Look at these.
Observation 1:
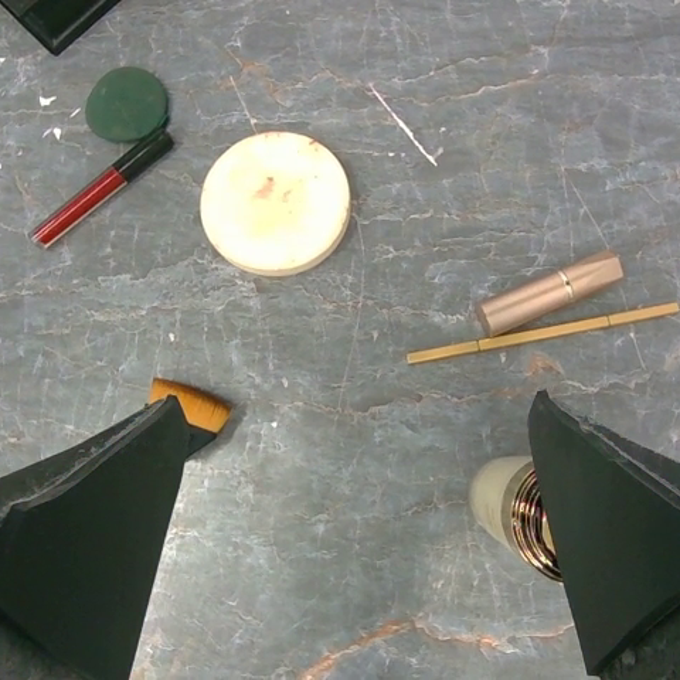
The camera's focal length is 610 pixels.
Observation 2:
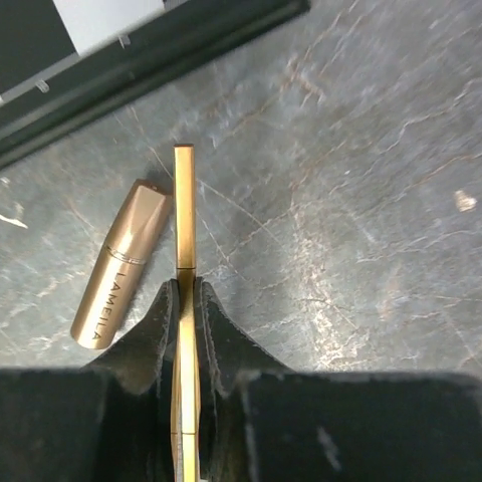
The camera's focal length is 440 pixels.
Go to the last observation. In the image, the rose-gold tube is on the left.
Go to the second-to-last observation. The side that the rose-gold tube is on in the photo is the right.
